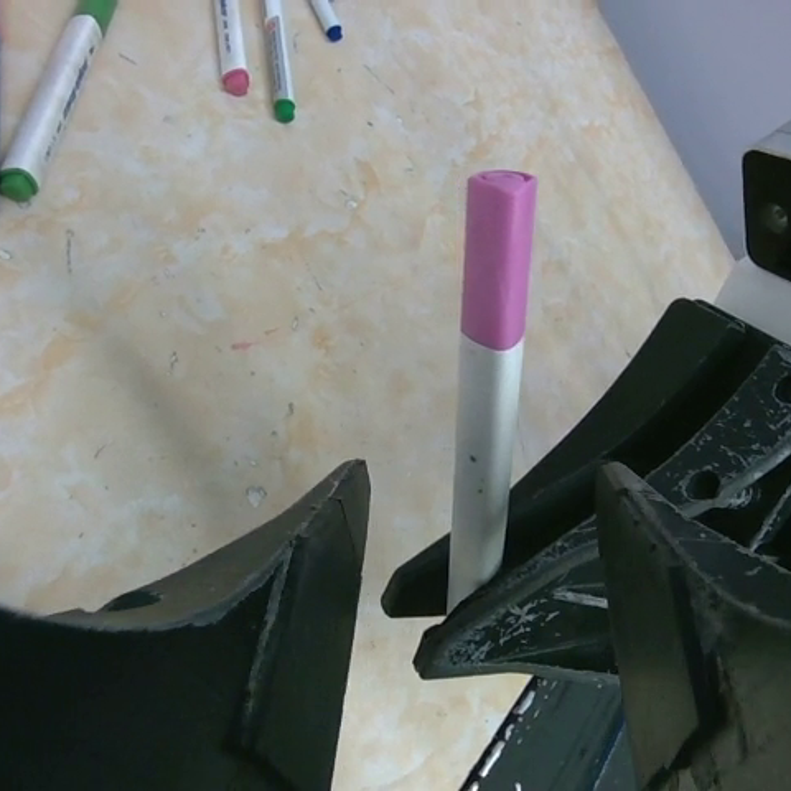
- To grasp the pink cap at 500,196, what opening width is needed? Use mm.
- 11 mm
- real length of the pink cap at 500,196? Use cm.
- 3.1 cm
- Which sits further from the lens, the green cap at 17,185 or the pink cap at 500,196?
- the green cap
